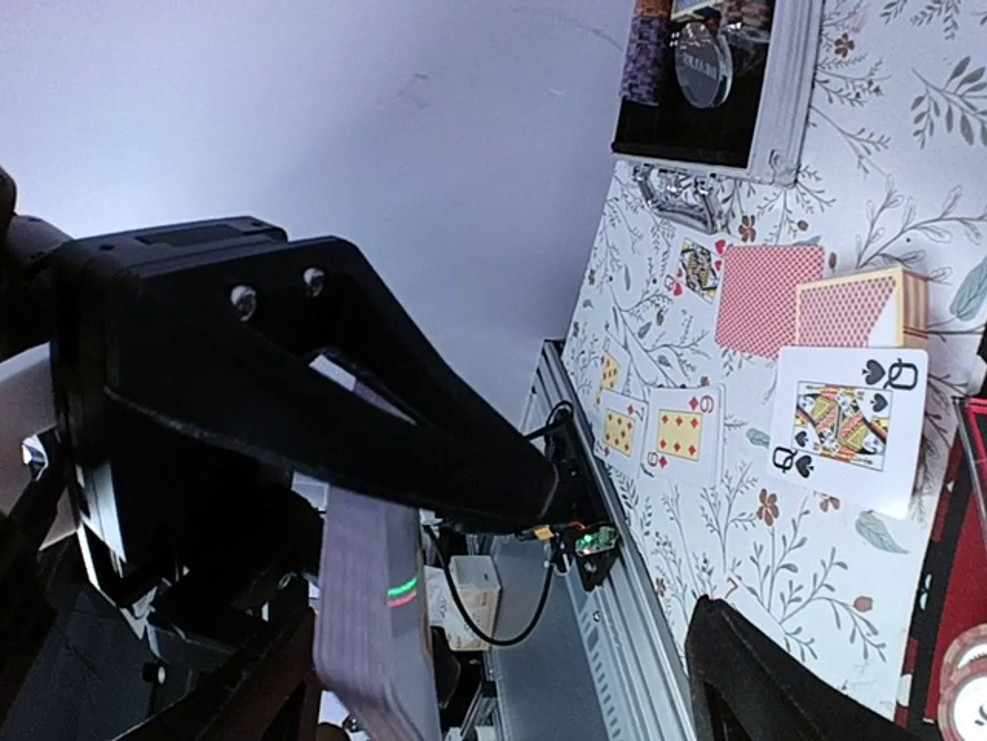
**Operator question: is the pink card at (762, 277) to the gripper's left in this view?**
no

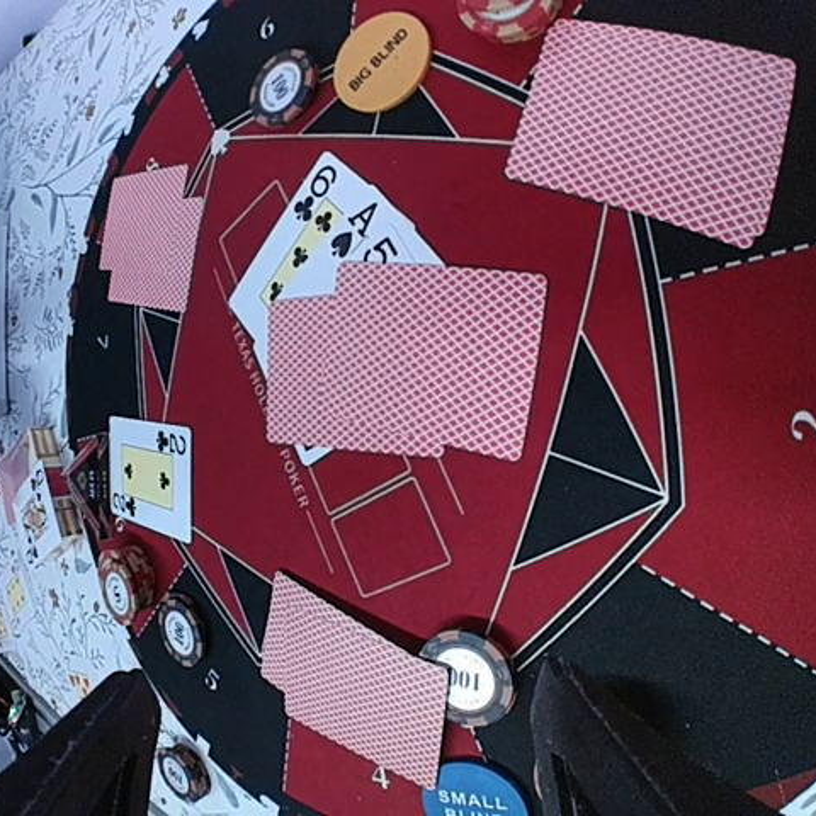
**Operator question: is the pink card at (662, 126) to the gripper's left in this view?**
no

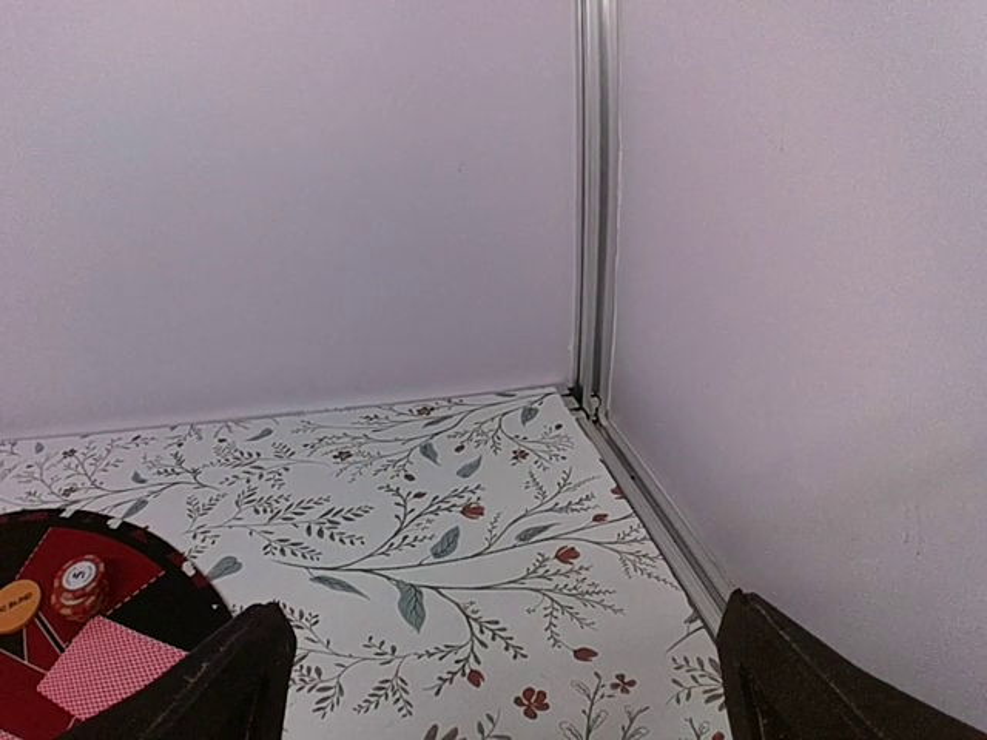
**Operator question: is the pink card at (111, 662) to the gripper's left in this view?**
yes

